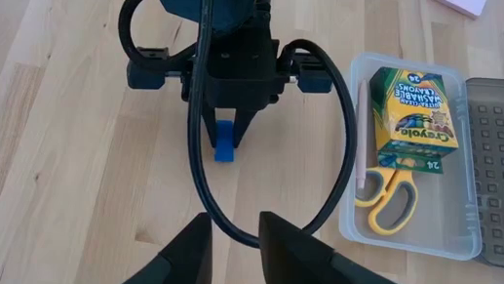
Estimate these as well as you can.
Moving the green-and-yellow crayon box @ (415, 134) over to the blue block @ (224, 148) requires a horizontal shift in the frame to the left.
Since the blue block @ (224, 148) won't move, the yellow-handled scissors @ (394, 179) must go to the left in the image to meet it.
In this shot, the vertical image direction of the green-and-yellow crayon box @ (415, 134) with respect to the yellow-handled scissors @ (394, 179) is up.
